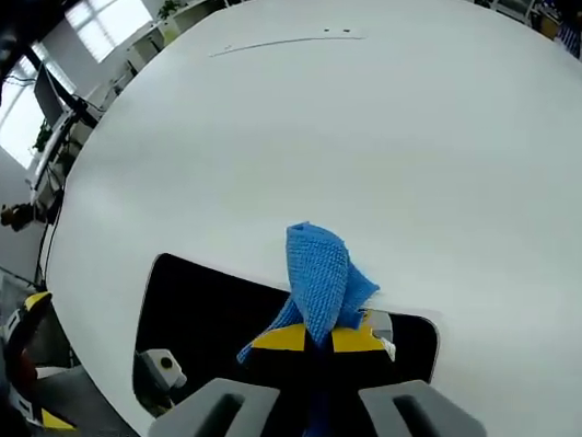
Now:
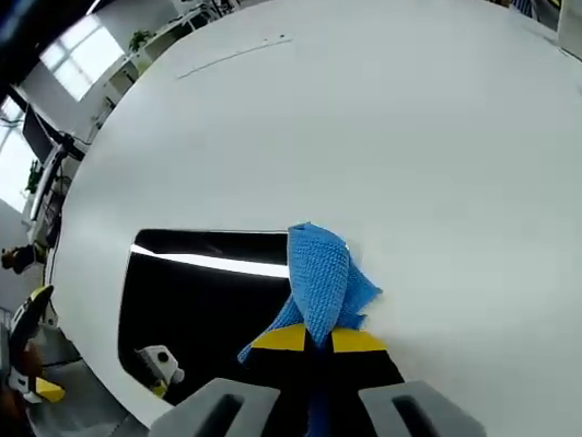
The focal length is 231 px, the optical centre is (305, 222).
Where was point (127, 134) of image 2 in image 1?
[145, 113]
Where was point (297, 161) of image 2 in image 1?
[382, 215]
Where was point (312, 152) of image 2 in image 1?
[400, 207]
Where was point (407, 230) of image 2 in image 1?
[482, 315]
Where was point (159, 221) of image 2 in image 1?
[188, 249]
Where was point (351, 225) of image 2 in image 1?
[436, 306]
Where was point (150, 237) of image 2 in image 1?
[176, 267]
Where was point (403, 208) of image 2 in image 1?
[482, 292]
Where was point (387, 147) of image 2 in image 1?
[476, 217]
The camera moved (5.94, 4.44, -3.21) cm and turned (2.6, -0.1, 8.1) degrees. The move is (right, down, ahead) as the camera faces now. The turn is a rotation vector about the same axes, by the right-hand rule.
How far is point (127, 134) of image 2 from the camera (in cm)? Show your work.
Match in image 1: (145, 113)
Lens distortion: too large to triangulate
Depth ≈ 34.8 cm
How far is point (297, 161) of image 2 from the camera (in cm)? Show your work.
Match in image 1: (382, 215)
Lens distortion: small
With the camera's turn undone = (382, 215) rotated by (-2.6, 0.1, -8.1) degrees = (381, 215)
Parallax in x = 381 - 297 = 84 px
Pixels from centre = 381 - 305 = 76 px
Depth = (focal length · move right - pixels from centre · move ahead) / parallax = (231 · 5.94 - 76 · (-3.21)) / 84 = (1372.14 - (-243.96)) / 84 = 1616.1 / 84 = 19.2 cm
